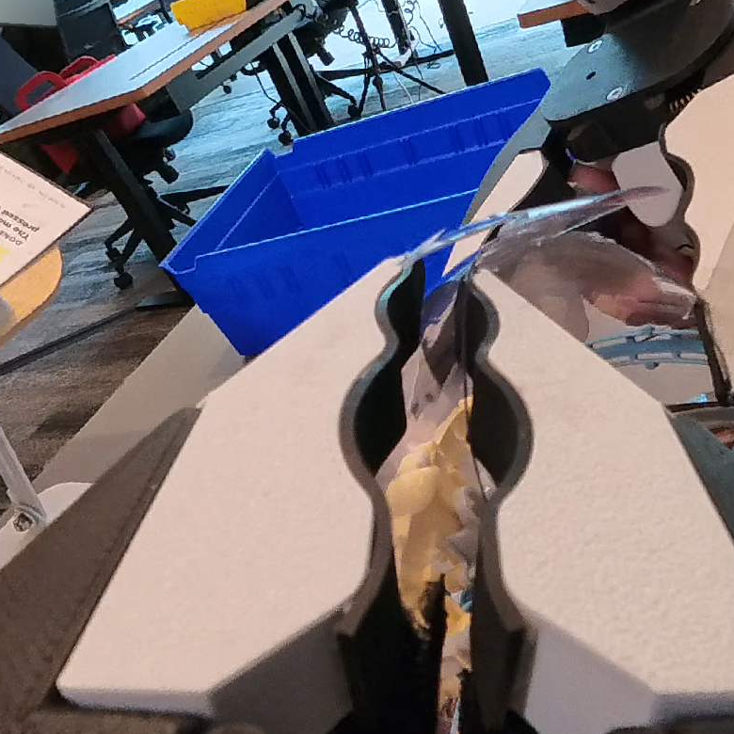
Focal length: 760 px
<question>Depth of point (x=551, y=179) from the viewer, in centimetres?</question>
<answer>Its depth is about 24.9 centimetres.</answer>
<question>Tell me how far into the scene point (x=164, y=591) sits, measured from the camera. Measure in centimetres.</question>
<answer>Close to 7.5 centimetres.</answer>
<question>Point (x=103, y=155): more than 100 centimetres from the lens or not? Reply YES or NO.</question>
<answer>YES.</answer>
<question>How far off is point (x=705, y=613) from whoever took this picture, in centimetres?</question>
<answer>6.8 centimetres from the camera.</answer>
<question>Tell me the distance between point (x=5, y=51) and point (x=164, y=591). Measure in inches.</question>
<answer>It's about 134.6 inches.</answer>
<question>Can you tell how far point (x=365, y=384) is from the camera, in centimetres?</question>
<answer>Roughly 10.0 centimetres.</answer>
